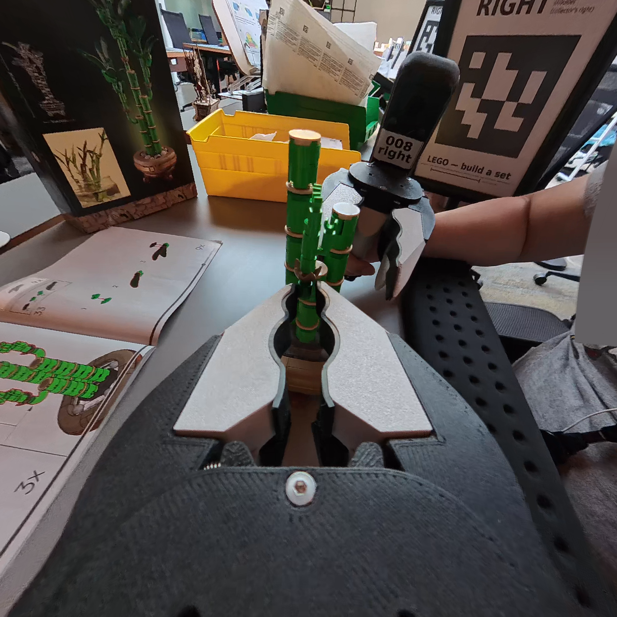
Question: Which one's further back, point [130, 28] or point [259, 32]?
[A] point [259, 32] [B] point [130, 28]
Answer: A

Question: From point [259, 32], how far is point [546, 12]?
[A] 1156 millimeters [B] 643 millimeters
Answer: A

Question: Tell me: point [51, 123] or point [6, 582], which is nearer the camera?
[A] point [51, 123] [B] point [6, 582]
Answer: B

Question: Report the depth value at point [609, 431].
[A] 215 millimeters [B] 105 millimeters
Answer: A

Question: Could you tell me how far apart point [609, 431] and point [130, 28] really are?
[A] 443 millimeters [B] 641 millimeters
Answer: B

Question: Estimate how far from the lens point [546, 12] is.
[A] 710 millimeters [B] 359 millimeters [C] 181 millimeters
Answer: B

